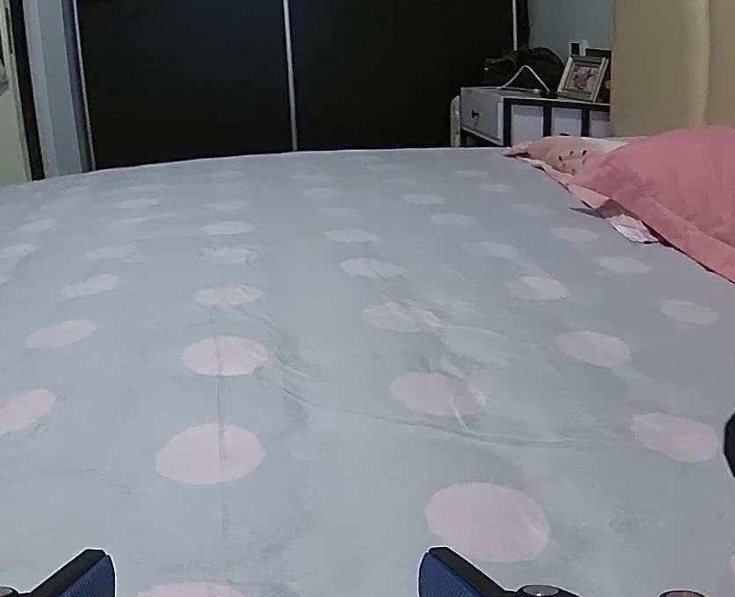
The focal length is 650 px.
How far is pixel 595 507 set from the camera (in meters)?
0.352

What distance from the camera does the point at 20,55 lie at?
2068 mm

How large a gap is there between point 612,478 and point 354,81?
2.240m

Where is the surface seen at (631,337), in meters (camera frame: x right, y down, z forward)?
(0.251, 0.029, 0.586)

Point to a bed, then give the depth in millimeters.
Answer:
(268, 310), 632 millimeters

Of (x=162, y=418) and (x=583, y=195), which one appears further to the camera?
(x=583, y=195)

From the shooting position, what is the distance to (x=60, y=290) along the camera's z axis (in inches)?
27.61

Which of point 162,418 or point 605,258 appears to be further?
point 605,258

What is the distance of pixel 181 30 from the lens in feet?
7.427

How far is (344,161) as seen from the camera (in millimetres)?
1443

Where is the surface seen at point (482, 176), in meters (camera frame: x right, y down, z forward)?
(0.235, -0.249, 1.297)

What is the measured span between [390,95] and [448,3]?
447 millimetres

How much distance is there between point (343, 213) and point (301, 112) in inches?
61.05

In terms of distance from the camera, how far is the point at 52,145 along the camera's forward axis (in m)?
2.251

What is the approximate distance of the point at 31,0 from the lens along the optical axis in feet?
6.685

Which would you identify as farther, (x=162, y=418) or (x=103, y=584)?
(x=162, y=418)

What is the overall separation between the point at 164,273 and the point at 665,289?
23.14 inches

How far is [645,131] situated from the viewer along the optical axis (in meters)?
1.581
